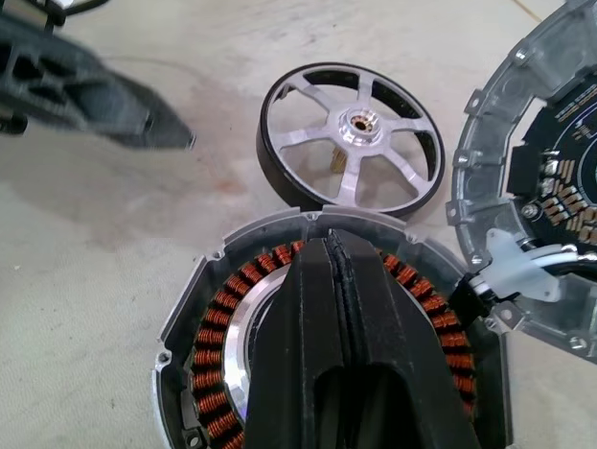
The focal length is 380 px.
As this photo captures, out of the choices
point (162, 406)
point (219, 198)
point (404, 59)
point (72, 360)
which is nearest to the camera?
point (162, 406)

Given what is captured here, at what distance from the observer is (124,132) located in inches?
4.70

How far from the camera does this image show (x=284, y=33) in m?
0.294

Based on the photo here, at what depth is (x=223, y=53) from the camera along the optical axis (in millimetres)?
274

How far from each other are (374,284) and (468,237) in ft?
0.191

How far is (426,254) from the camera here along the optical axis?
122mm

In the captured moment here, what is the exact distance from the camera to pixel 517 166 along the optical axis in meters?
0.106

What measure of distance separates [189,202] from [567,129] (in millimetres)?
145

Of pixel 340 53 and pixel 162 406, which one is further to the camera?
pixel 340 53

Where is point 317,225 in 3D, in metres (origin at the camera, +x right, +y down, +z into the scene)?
(0.007, 0.001, 0.129)

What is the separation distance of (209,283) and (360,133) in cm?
9.1

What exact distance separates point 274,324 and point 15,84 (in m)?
0.106

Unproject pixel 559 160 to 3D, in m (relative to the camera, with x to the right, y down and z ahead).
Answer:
(0.069, -0.017, 0.099)

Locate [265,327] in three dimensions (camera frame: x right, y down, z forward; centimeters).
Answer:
(-0.6, 1.9, 6.9)

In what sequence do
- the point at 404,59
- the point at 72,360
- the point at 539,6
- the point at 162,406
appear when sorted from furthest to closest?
the point at 539,6, the point at 404,59, the point at 72,360, the point at 162,406

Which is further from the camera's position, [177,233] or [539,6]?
[539,6]

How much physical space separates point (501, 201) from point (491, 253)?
0.015 meters

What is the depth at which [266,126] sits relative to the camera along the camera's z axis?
6.28 inches

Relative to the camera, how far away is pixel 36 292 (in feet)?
0.479

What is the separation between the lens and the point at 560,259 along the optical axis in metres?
0.093

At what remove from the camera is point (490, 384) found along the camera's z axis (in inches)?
3.83

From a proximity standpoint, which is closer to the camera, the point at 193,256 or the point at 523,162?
the point at 523,162

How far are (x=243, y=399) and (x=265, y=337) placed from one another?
0.132ft
